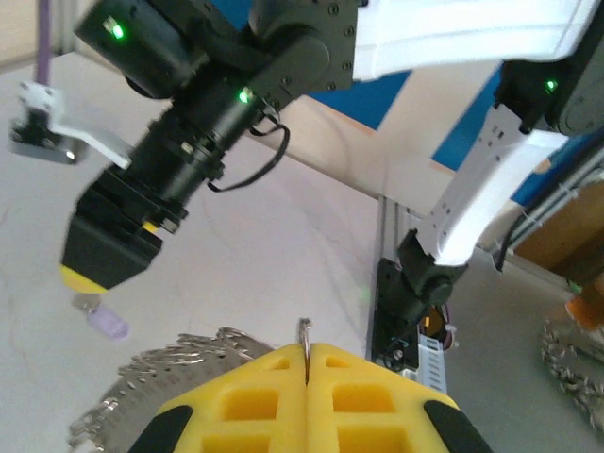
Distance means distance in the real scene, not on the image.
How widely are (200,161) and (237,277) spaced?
0.271 m

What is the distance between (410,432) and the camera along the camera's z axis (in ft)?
0.189

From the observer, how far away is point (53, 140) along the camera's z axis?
249 millimetres

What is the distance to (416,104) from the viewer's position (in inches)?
27.57

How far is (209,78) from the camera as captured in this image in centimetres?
25.3

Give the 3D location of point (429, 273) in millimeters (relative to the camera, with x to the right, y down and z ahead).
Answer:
(163, 61, 476)

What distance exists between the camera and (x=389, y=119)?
72.8 cm

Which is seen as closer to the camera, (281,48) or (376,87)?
(281,48)

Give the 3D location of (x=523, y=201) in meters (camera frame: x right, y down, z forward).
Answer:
(0.457, -0.051, 0.763)

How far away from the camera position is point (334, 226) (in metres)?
0.681

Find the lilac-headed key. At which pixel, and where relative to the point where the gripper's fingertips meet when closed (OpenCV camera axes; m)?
[108,324], offset (-0.212, 0.071, 0.304)

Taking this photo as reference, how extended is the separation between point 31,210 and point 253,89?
37.8cm

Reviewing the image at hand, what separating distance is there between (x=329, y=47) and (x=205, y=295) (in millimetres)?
339

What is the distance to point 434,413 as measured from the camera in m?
0.061

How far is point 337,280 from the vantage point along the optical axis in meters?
0.583

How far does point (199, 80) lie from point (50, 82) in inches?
22.37

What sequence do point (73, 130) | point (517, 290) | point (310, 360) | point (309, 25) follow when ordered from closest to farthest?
point (310, 360) < point (309, 25) < point (73, 130) < point (517, 290)

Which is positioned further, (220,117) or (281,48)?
(220,117)
